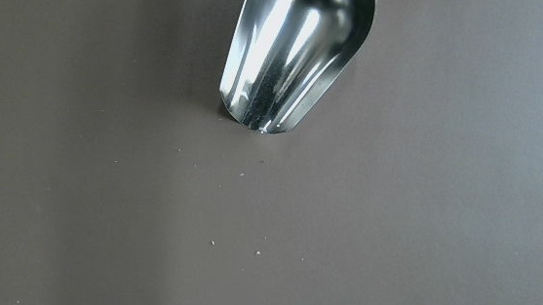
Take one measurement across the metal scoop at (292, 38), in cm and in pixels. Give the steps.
Physical size ≈ 9.0 cm
Opposite edges: (239, 21), (350, 58)
Size in the image = √((350 - 239)² + (58 - 21)²) = 117 px
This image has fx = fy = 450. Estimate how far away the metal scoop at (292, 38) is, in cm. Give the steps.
Depth = focal length · physical size / size in the image = 450 · 9.0 / 117 = 34.6 cm
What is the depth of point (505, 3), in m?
0.380
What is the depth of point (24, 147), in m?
0.378
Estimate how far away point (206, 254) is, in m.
0.382
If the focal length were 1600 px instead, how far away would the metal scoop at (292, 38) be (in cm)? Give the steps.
Depth = focal length · physical size / size in the image = 1600 · 9.0 / 117 = 123.1 cm
